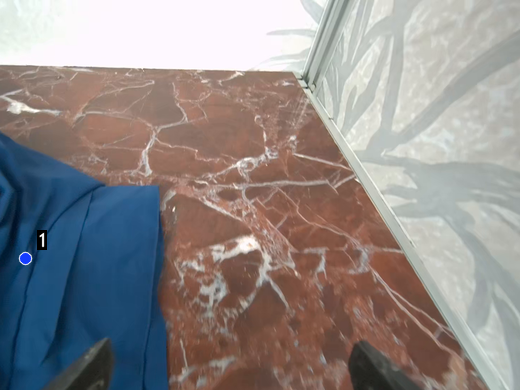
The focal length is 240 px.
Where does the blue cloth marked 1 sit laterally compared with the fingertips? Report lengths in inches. Close to 4.7 inches to the left.
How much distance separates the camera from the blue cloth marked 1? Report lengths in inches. I'd estimate 5.7 inches.
